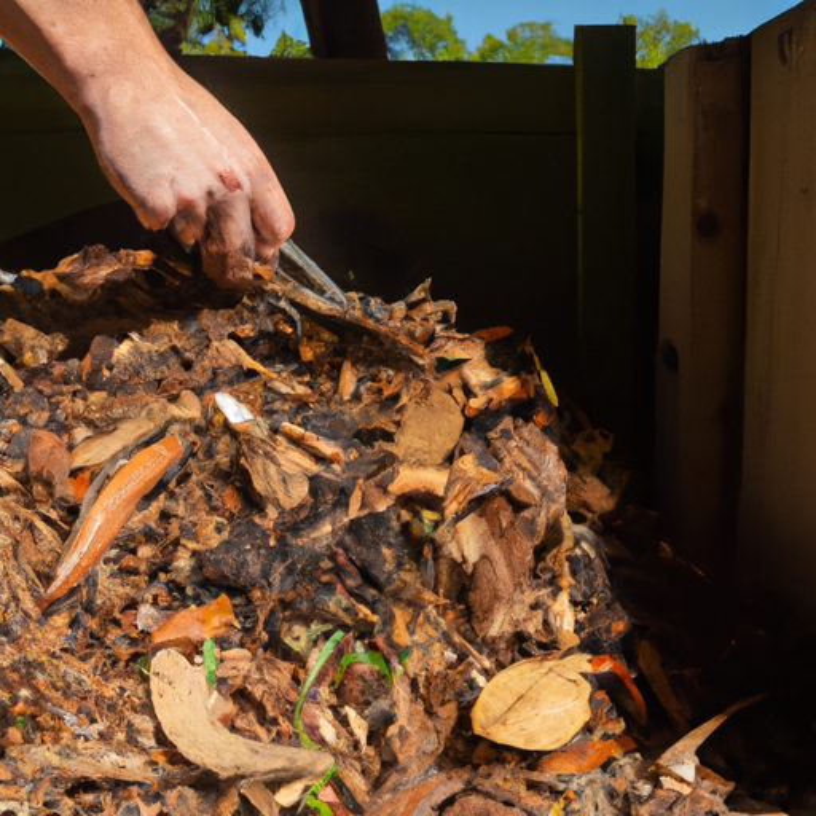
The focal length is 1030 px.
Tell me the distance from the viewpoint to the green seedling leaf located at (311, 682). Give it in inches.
26.4 inches

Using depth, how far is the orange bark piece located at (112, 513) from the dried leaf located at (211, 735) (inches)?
6.6 inches

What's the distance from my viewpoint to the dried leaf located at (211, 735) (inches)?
24.6 inches

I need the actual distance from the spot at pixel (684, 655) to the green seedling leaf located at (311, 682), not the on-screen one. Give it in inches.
10.9 inches

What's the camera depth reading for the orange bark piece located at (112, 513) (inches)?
27.4 inches

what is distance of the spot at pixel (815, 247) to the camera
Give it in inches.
28.0 inches

